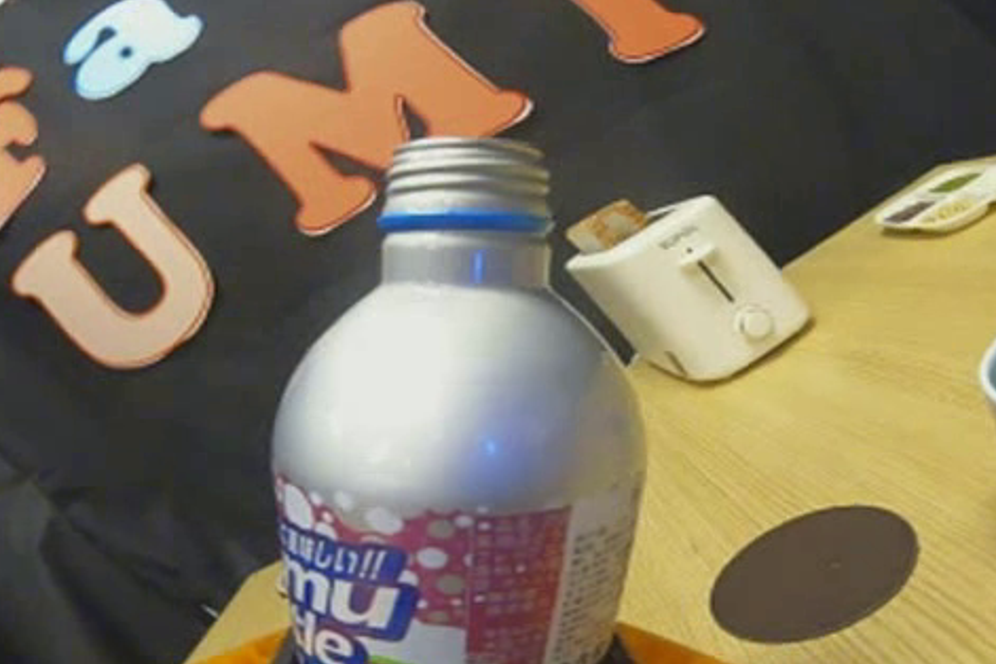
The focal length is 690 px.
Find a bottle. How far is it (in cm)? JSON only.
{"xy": [457, 495], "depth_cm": 9.4}
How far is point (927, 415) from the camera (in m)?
0.263
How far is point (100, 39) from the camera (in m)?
0.729
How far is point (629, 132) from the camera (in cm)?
69.6
